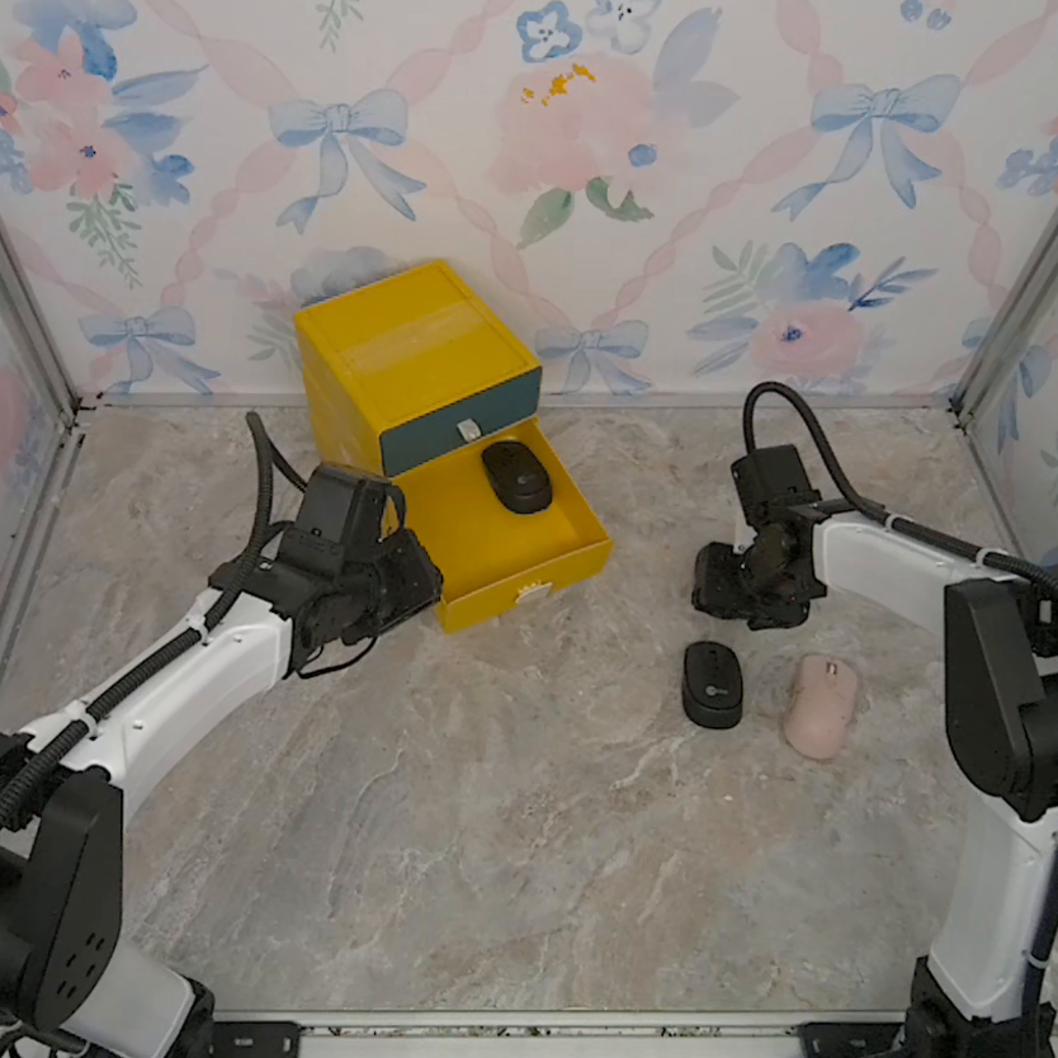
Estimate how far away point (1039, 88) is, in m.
0.949
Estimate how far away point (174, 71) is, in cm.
93.8
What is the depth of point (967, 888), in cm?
63.2
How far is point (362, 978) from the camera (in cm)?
80.9
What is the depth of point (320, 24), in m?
0.908
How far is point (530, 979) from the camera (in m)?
0.808
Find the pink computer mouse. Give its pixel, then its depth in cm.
(818, 707), 94.2 cm
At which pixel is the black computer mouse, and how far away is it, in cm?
(713, 671), 97.8 cm
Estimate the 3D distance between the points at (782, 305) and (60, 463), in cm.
93.4
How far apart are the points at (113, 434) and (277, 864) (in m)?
0.609
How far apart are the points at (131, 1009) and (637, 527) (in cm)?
72.7
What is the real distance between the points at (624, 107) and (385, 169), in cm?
26.0
